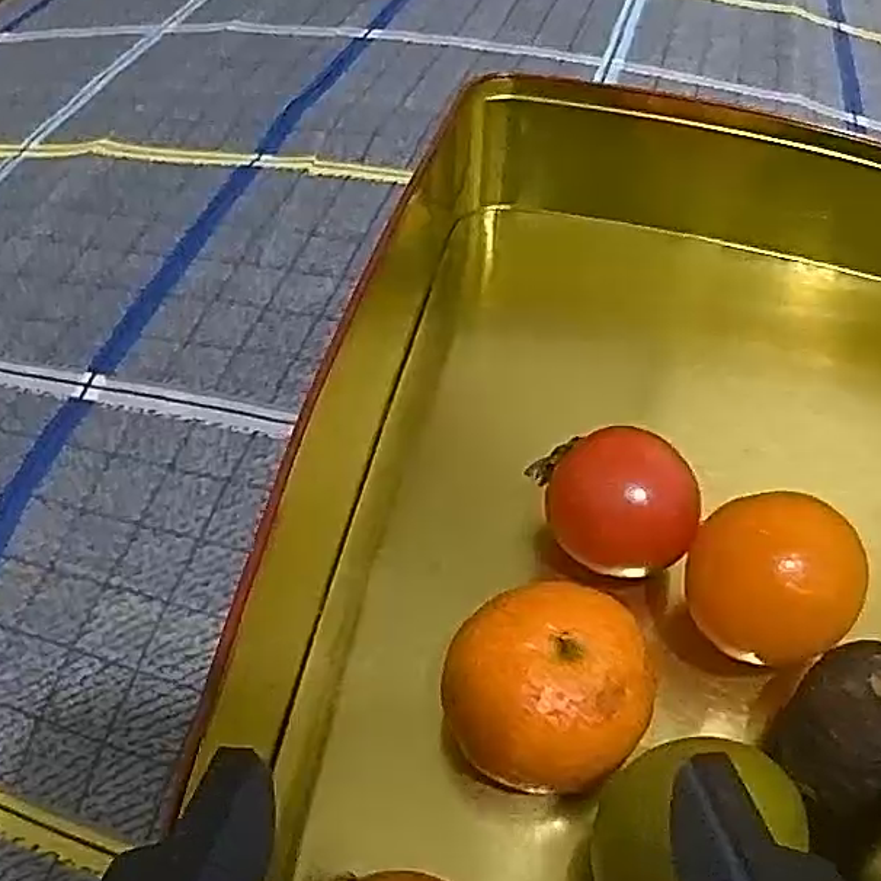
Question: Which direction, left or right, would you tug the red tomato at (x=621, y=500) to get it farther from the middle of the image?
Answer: right

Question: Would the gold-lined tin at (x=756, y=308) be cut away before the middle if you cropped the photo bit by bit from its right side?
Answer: yes

